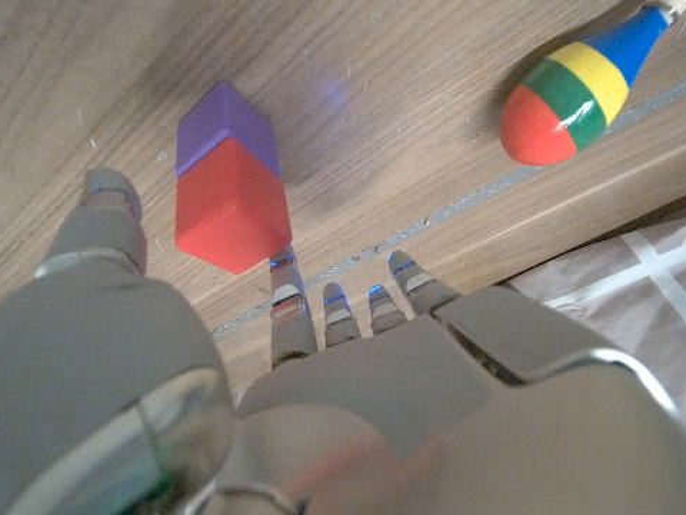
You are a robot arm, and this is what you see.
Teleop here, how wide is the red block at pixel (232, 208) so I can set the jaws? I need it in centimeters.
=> 5.6
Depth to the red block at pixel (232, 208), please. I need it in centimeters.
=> 13.6
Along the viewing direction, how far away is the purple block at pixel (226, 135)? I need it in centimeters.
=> 15.4
